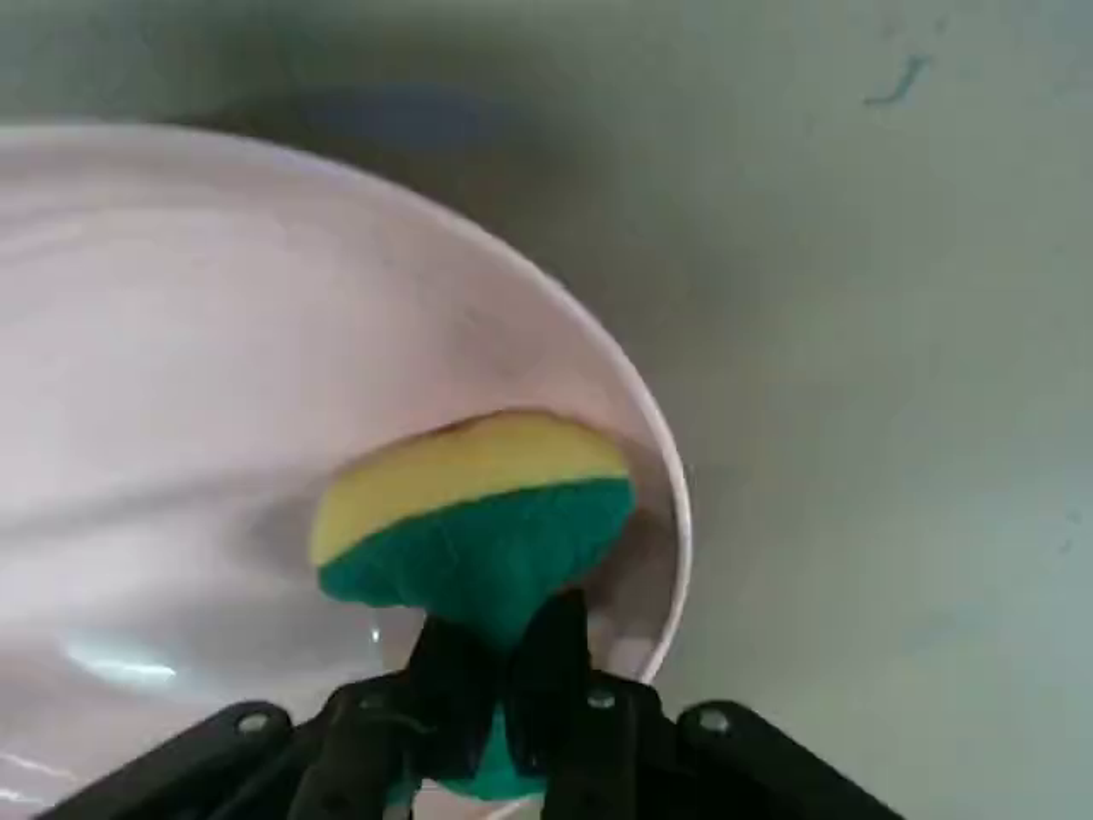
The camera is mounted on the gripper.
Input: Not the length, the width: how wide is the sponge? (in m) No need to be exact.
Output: 0.06 metres
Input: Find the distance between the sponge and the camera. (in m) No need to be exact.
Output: 0.14 metres
